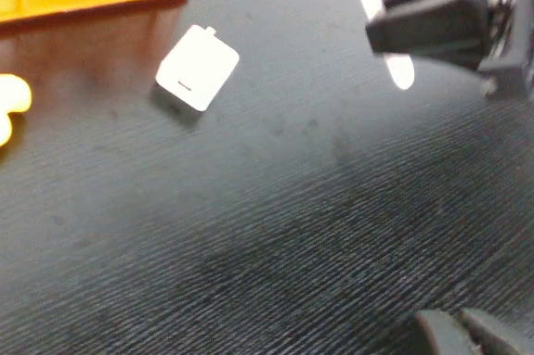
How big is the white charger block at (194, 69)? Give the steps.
Real size ≈ 5.9 cm
Edge pixels: (176, 96), (216, 38)
Apparent size = sqrt((216 - 176)^2 + (96 - 38)^2) = 70 px
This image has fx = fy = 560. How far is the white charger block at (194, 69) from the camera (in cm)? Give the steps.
Distance from the camera = focal length * real size / apparent size = 560 * 5.9 / 70 = 47.2 cm
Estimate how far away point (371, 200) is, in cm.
48.9
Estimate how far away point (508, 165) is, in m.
0.580
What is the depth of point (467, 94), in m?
0.612
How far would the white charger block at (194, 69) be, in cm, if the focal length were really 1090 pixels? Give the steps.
Distance from the camera = focal length * real size / apparent size = 1090 * 5.9 / 70 = 91.9 cm
